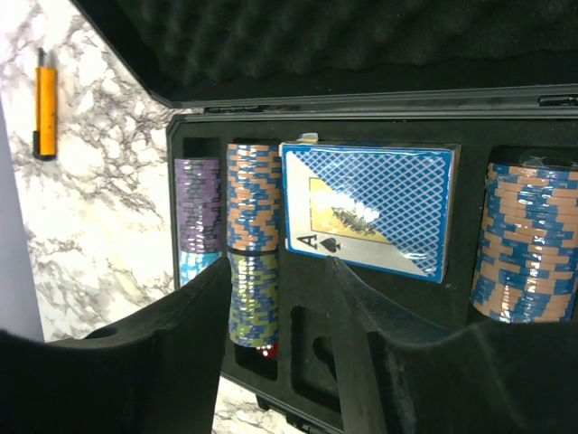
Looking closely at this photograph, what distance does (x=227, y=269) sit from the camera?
13.2 centimetres

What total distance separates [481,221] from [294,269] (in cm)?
11.3

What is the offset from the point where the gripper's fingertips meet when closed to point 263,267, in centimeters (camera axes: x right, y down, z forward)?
(-1.3, 1.1, 8.1)

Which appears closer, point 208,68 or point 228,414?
point 208,68

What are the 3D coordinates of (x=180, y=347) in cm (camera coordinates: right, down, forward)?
(-2.5, 2.9, 7.9)

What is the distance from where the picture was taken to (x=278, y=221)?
0.751 feet

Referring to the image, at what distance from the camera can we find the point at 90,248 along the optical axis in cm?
47.6

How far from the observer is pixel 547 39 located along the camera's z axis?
0.142 meters

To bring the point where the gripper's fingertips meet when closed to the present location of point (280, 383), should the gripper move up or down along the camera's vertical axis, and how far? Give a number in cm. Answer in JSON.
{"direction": "down", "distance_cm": 9.9}

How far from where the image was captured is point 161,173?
367mm

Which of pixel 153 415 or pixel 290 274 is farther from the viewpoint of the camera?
pixel 290 274

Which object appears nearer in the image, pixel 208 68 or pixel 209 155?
pixel 208 68

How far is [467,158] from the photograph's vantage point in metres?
0.165

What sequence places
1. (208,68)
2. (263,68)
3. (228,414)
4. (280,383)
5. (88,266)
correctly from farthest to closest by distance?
1. (88,266)
2. (228,414)
3. (280,383)
4. (208,68)
5. (263,68)

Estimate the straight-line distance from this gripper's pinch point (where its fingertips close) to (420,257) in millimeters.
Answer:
74

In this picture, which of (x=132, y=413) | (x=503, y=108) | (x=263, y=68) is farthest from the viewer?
(x=263, y=68)

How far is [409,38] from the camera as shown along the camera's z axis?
16.4 centimetres

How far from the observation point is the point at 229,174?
225 millimetres

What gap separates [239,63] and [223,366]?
22.8 cm

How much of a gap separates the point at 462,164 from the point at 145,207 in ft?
1.086

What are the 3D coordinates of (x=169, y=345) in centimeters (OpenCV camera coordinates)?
(-2.5, 2.6, 7.2)

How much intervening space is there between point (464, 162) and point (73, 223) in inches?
19.87

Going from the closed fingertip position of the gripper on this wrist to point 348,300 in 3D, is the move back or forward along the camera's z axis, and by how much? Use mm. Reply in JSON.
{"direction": "back", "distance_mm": 54}

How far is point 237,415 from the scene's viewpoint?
370mm

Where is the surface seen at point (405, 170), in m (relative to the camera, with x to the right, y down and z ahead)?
(0.053, -0.023, 0.166)

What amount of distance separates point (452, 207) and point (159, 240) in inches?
12.36

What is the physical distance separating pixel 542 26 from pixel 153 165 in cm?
33.8
